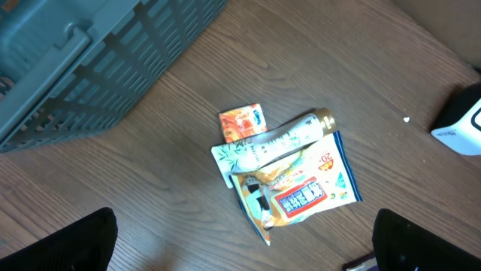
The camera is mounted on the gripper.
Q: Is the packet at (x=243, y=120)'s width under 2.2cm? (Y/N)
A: N
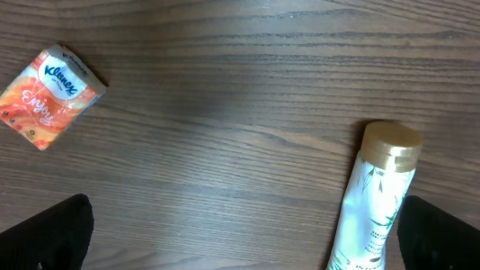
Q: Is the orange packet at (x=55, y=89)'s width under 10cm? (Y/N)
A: Y
